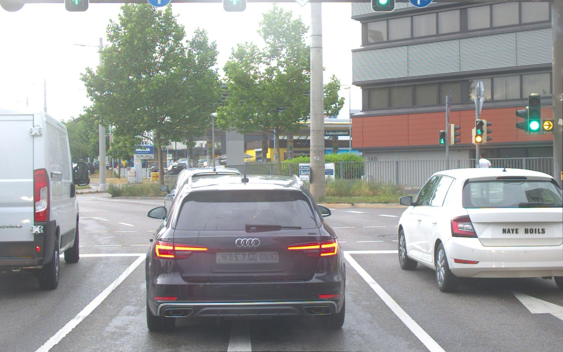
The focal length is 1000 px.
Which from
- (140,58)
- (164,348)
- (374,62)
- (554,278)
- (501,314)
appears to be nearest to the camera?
(164,348)

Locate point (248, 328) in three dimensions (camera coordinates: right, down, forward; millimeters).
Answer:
(-250, 1247, 8089)

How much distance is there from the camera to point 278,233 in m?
8.12

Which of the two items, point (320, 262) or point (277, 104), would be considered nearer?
point (320, 262)

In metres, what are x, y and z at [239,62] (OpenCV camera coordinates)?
(-1.79, -4.86, 44.92)

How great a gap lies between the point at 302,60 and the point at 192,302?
37.9 meters

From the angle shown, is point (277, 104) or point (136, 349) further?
point (277, 104)

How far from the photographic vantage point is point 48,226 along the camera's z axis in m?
11.4

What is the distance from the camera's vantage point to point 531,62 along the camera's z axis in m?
52.9

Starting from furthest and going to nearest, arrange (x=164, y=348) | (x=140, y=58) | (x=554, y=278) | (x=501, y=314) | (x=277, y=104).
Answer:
1. (x=140, y=58)
2. (x=277, y=104)
3. (x=554, y=278)
4. (x=501, y=314)
5. (x=164, y=348)

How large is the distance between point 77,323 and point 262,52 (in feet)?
124

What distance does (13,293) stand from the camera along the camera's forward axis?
39.2ft

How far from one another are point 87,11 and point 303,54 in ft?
79.8

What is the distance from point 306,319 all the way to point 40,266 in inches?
168

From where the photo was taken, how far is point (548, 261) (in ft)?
36.2

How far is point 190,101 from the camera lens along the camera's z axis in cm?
5165

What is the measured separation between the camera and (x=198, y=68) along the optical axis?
5350 cm

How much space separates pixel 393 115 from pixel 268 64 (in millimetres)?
14295

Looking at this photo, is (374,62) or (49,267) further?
(374,62)

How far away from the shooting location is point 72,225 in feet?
44.0

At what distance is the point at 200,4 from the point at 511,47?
34757 millimetres

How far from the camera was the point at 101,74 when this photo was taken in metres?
54.1

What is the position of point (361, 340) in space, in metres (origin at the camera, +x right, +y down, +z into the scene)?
(0.68, 1.38, 8.31)
